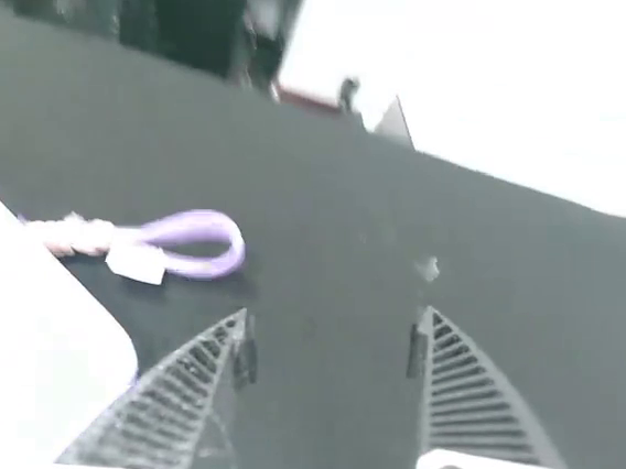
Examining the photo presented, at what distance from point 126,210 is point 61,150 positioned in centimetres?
6.2

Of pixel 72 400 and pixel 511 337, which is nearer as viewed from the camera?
pixel 72 400

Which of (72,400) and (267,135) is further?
(267,135)

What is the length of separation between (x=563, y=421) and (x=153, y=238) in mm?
281

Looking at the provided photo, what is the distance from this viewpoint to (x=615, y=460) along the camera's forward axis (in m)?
0.308

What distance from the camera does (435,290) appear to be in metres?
0.351

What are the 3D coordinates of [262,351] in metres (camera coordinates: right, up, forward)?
(-0.028, -0.066, 0.276)

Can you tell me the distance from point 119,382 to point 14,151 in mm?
166

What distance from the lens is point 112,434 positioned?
84mm

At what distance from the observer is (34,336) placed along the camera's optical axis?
0.239 metres

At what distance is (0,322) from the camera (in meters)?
0.239

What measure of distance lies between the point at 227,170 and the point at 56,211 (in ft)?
0.379

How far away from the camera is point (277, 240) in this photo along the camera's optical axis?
33.1 cm

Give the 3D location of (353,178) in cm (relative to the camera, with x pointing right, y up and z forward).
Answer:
(3.2, 4.4, 39.4)

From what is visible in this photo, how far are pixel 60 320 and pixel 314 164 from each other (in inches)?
8.49

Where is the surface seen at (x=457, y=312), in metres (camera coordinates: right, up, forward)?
(0.100, -0.054, 0.344)

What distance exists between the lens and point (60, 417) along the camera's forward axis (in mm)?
220

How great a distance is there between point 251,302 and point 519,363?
18.4 cm

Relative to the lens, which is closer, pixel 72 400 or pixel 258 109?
pixel 72 400

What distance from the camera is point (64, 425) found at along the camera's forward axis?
0.218 meters

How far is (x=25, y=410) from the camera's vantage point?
0.218m
